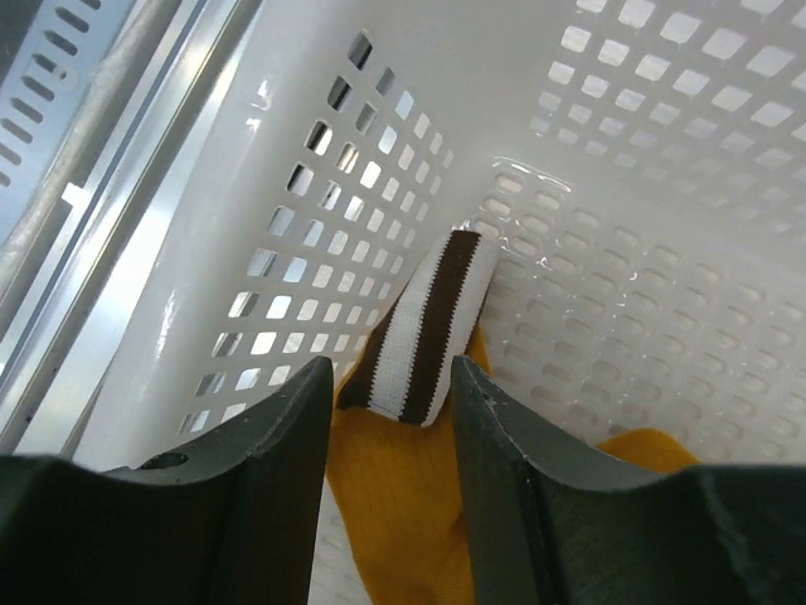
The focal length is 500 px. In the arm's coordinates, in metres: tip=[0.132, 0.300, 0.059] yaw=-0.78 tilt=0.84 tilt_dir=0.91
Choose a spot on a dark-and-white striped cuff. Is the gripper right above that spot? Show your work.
Dark-and-white striped cuff: pixel (398, 378)
Spot straight below the gripper: (390, 373)
Error right in the picture ≈ 0.002 m
Error up in the picture ≈ -0.002 m
Picture right, in the arm's axes = (cos(yaw), sin(yaw)) = (cos(-0.78), sin(-0.78)) = (0.711, -0.703)
Picture up, in the arm's axes = (-sin(yaw), cos(yaw)) = (0.703, 0.711)
Move = error right × picture right + error up × picture up = 0.002 × (0.711, -0.703) + (-0.002) × (0.703, 0.711) = (0.000, -0.003) m
Goal = tip + move = (0.132, 0.300) + (0.000, -0.003) = (0.132, 0.297) m
Distance to move = √(0.000² + (-0.003)²) = 0.003 m
Lined up (within 0.02 m)? 0.003 < 0.02, so yes
